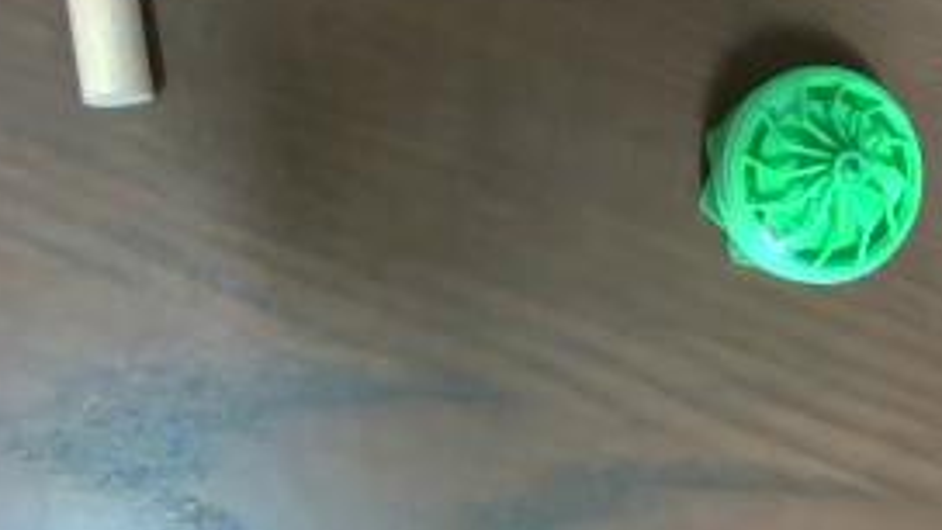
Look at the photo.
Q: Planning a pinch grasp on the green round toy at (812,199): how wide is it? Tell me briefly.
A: The width across the green round toy at (812,199) works out to 53 mm.
